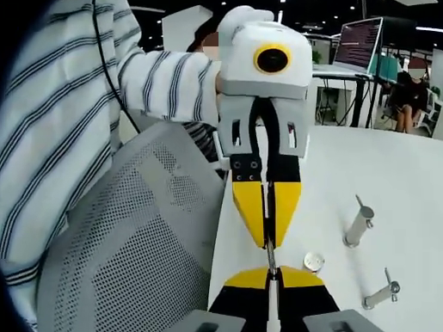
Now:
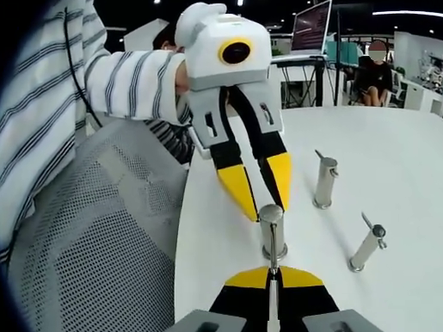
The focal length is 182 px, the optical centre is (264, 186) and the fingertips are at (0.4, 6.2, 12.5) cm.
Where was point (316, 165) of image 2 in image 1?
[354, 211]
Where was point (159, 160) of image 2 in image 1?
[198, 168]
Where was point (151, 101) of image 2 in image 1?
[192, 104]
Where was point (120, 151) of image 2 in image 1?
[159, 158]
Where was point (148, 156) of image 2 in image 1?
[187, 163]
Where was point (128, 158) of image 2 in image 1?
[167, 166]
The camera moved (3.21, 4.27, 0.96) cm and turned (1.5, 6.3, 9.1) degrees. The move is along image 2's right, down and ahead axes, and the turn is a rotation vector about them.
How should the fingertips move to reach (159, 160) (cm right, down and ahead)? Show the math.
In image 1: (198, 168)
Lens distortion: too large to triangulate
Estimated depth ≈ 26.7 cm
Right of the camera ≈ -17.7 cm
Down from the camera ≈ -4.4 cm
From the fingertips = (right, down, depth) − fingertips = (-17.7, -4.4, 26.7) − (0.4, 6.2, 12.5) = (-18.1, -10.6, 14.2) cm
Would closing now pinch that exact spot? no
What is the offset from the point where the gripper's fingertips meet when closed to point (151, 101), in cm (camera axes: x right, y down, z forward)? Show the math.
In image 1: (192, 104)
Lens distortion: too large to triangulate
Estimated depth ≈ 19.0 cm
Right of the camera ≈ -15.2 cm
Down from the camera ≈ -11.5 cm
From the fingertips = (right, down, depth) − fingertips = (-15.2, -11.5, 19.0) − (0.4, 6.2, 12.5) = (-15.6, -17.7, 6.5) cm
Would closing now pinch that exact spot? no
